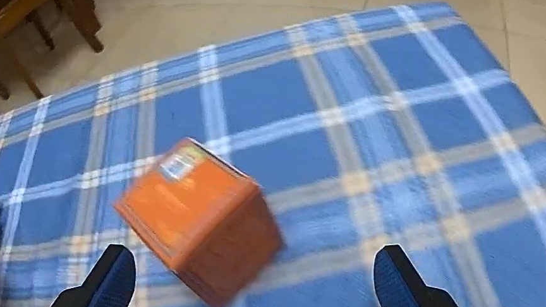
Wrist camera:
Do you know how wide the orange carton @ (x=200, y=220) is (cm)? 4.3 cm.
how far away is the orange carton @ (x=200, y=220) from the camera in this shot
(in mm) 132 mm.
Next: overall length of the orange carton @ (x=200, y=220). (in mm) 65 mm.
